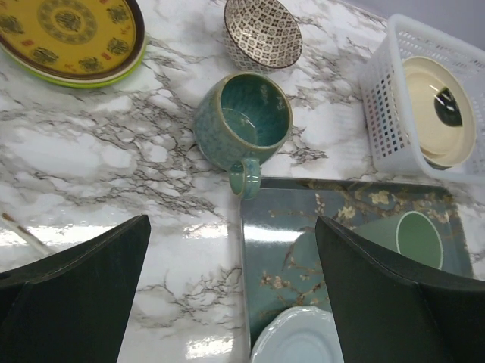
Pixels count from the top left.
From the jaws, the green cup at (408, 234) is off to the right as seen in the photo.
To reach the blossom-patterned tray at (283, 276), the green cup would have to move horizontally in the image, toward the left.
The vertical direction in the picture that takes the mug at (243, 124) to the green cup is down.
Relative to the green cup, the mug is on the left in the image.
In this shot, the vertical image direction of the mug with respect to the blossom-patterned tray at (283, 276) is up.
